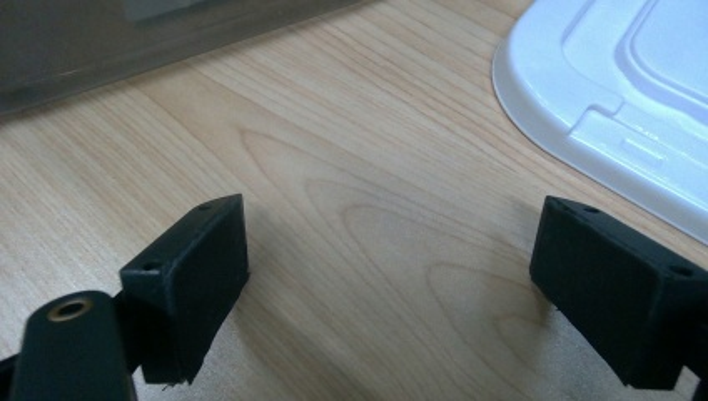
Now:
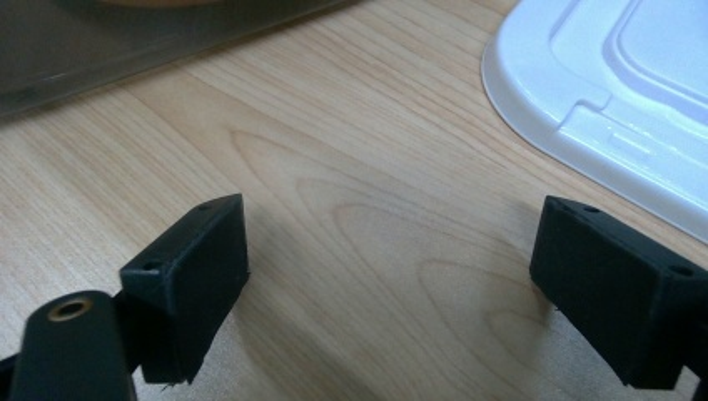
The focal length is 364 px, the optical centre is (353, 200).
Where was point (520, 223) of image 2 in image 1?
[529, 227]
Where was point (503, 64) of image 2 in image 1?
[514, 67]
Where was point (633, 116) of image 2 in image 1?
[646, 121]
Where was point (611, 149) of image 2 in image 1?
[623, 155]
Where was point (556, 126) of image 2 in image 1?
[567, 130]
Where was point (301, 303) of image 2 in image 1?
[309, 303]
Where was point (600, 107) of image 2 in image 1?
[612, 112]
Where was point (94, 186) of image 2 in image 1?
[104, 183]
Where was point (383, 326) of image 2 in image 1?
[390, 328]
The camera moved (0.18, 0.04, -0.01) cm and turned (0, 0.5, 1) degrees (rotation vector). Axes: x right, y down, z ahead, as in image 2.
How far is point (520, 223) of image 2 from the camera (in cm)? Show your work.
Same point in image 1: (529, 227)
Lens distortion: small
With the camera's turn undone = (529, 227) rotated by (0, -0.5, -1) degrees = (526, 224)
Shift in x = 526 - 520 = 6 px, too small to triangulate
Depth by eye: about 10.8 cm
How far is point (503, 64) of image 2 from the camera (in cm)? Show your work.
Same point in image 1: (514, 67)
Lens distortion: small
With the camera's turn undone = (514, 67) rotated by (0, -0.5, -1) degrees = (508, 65)
Shift in x = 508 - 503 = 5 px, too small to triangulate
Depth by eye: about 12.3 cm
